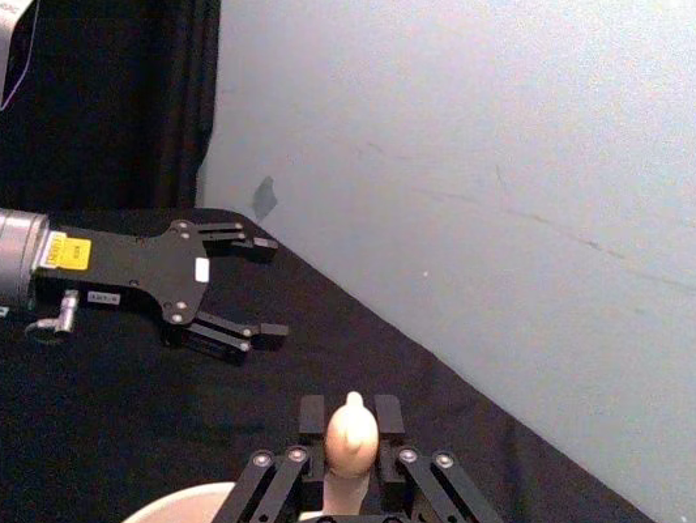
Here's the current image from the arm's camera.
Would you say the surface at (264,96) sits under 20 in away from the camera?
Nope
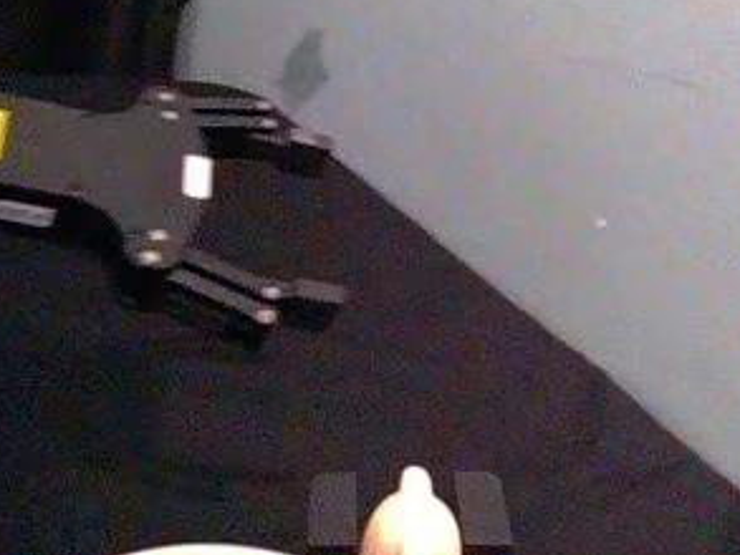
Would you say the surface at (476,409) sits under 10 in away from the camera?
Nope
